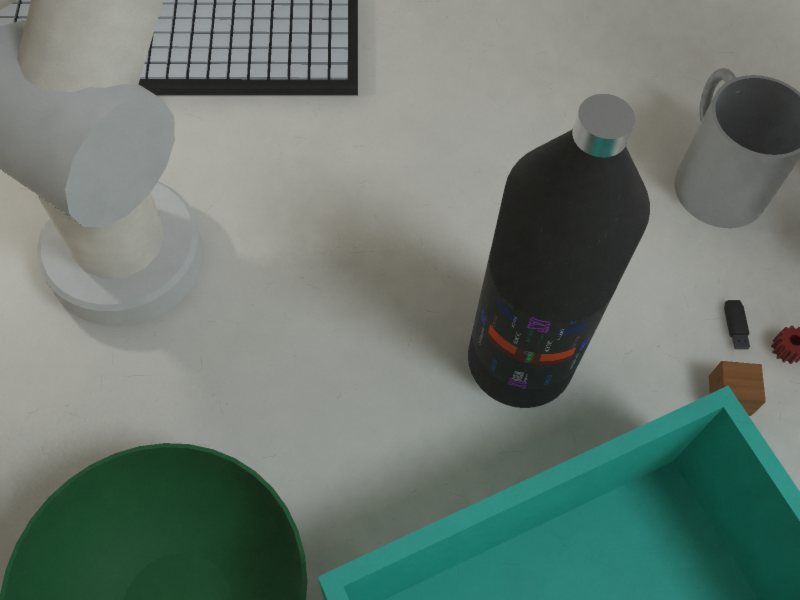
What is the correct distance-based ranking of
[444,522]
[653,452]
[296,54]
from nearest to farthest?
[444,522] < [653,452] < [296,54]

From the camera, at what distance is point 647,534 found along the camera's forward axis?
2.270 feet

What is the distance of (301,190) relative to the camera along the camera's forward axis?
831 millimetres

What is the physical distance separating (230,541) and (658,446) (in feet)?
1.03

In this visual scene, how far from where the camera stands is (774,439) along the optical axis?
73.3 cm

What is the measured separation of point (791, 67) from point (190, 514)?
70.9 centimetres

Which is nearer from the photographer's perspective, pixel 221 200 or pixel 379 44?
pixel 221 200

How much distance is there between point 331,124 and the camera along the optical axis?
2.842 ft

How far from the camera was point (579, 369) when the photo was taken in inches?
29.79

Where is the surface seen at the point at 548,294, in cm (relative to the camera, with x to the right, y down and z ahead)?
(9.2, -0.3, 57.2)

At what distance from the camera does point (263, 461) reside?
0.71 metres

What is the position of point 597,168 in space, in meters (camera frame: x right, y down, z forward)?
(0.107, -0.071, 0.499)

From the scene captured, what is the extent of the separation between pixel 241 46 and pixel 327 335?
1.025 ft

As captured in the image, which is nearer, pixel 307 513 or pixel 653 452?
pixel 653 452

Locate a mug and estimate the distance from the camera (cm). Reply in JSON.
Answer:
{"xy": [729, 169], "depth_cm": 75.9}

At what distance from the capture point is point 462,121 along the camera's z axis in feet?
2.86

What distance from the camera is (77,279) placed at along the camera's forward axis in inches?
29.23

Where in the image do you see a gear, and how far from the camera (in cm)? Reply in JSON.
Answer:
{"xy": [787, 345], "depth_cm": 75.2}

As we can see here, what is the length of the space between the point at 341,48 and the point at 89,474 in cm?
47.4
